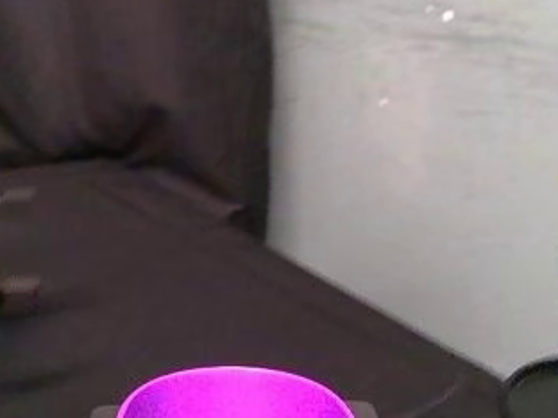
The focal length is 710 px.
Prompt: Distance of the surface at [295, 136] from the lens?
Response: 104.7 centimetres.

Prompt: How much greater is the camera distance to the surface at [301, 52] than to the surface at [113, 297]?
Response: 44.5 centimetres.

Prompt: What's the z-distance of the surface at [115, 83] from the camera?
Response: 79.7 centimetres.

Prompt: Tell me if the surface at [274, 145] is beyond 70 centimetres from the camera. True or false?
Response: True.

Prompt: Quick one: the surface at [505, 406] nearer the lens than the surface at [557, 209]? True or false?
Response: True.

Prompt: Compute the norm of the vector from the surface at [115, 83] to the surface at [505, 406].
Response: 61.6 centimetres.

